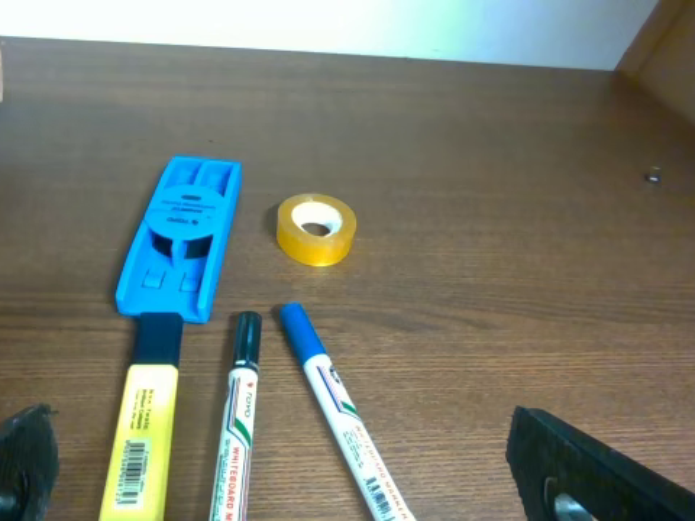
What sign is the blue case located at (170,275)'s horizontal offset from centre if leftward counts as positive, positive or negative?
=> positive
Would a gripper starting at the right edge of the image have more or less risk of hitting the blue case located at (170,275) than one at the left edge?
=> less
